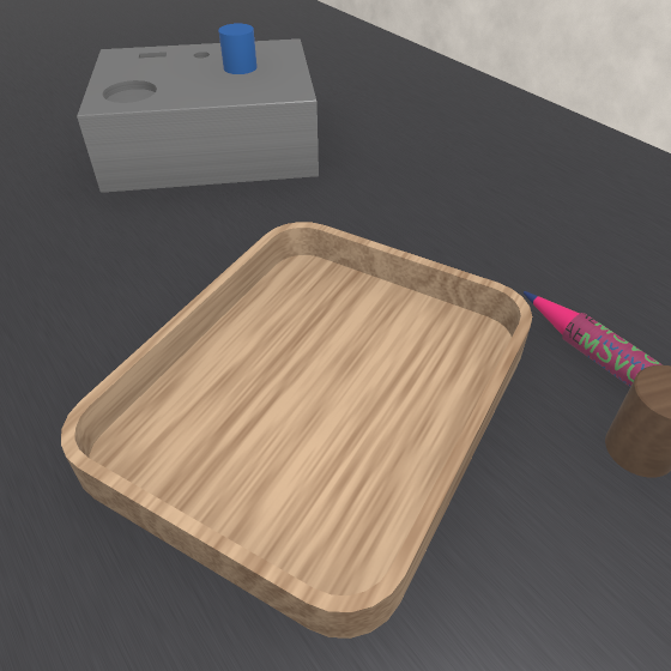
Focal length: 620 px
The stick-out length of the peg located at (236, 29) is 0.9 inches.
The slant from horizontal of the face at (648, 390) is 0 deg.
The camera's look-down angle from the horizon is 45 deg.
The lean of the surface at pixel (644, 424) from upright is 0 deg.
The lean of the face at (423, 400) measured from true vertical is 90 deg.
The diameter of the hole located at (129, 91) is 1.2 inches.
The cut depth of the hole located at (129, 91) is 0.2 inches.
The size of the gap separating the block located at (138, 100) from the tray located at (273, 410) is 3.1 inches.
